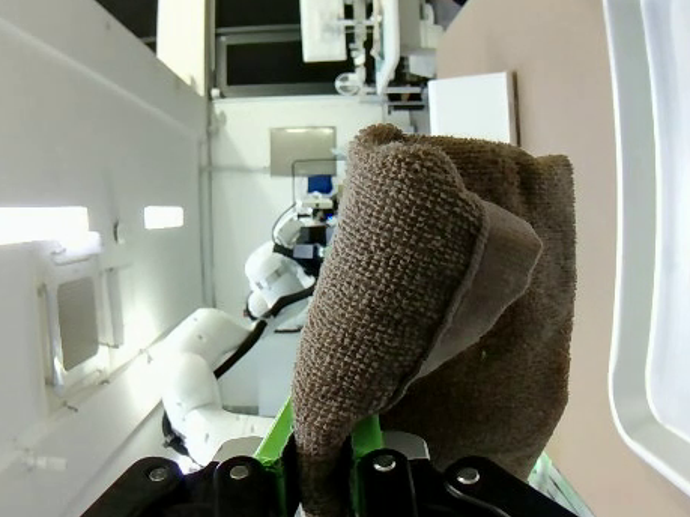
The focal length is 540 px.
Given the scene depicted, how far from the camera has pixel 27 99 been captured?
2506 millimetres

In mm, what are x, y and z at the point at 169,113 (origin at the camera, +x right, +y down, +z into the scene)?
(-1621, -1343, 4791)

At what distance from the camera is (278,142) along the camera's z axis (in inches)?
223.82

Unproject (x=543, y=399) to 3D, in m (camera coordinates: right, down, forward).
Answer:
(0.065, 0.046, 0.168)

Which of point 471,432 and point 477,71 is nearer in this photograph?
point 471,432

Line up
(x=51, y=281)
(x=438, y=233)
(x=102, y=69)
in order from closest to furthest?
(x=438, y=233) → (x=51, y=281) → (x=102, y=69)

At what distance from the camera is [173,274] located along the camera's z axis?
488.7 centimetres

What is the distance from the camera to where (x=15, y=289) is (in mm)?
2411

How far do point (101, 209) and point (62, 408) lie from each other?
136.4 centimetres

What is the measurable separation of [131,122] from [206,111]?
1720 millimetres

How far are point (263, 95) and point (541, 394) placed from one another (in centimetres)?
583.0

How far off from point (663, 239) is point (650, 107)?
9.3 cm

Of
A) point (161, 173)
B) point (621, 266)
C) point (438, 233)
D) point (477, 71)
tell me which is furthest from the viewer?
point (161, 173)

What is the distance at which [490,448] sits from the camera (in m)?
0.165

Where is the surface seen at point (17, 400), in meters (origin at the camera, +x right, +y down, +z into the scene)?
(-1.608, 0.721, 2.322)

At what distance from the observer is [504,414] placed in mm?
164

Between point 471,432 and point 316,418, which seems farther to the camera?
point 471,432

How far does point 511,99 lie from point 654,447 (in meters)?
0.452

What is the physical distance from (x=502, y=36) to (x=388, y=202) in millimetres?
648

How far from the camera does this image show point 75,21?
299.4 centimetres

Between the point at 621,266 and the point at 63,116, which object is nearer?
the point at 621,266

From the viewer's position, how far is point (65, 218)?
2.947 meters

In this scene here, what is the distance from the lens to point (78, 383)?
9.816 feet
